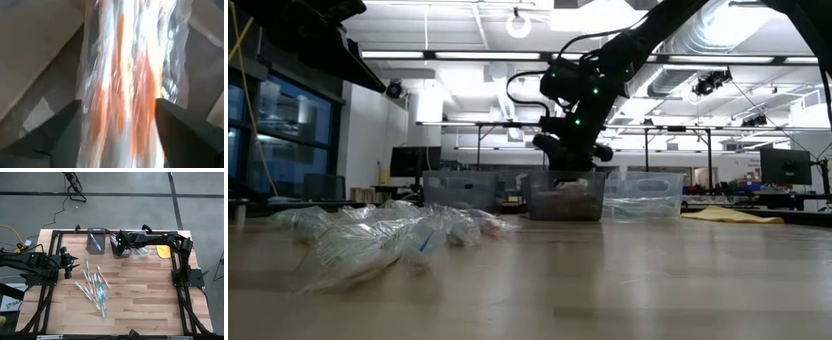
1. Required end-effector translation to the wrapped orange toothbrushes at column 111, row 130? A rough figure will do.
left: 5 mm, down: 11 mm and back: 5 mm
